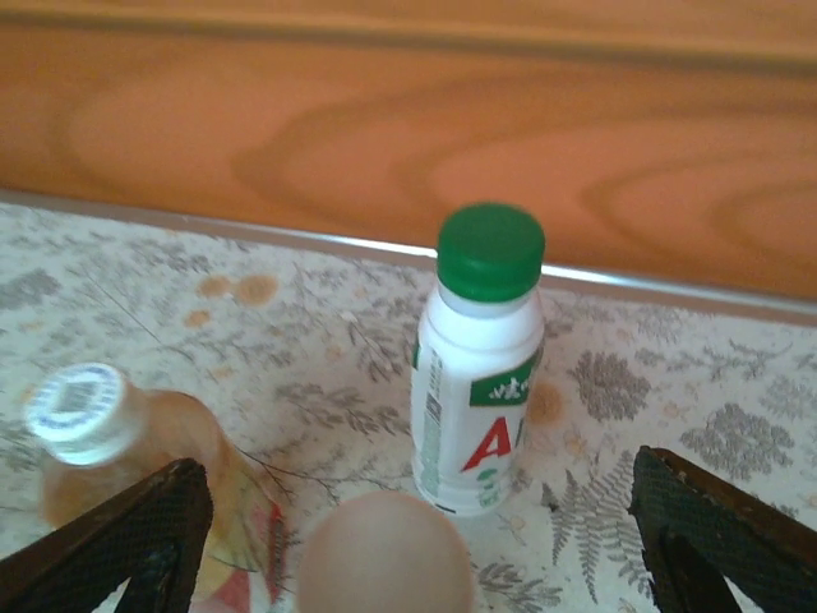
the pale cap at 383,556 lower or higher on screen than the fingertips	lower
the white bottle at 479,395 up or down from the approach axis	down
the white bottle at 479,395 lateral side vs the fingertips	right
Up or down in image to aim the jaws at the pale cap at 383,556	down
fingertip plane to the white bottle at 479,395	10.1 cm
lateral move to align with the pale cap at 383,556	left: 0.8 cm
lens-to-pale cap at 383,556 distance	10.6 cm
